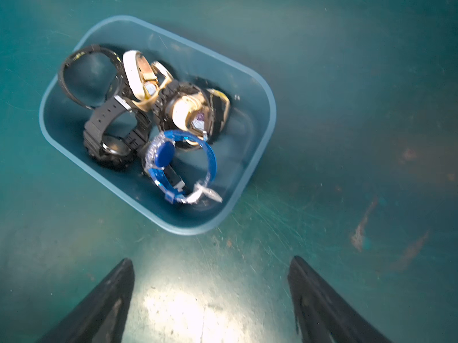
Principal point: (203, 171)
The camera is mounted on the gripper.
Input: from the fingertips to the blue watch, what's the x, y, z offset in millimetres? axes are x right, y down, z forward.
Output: (-54, -62, 112)
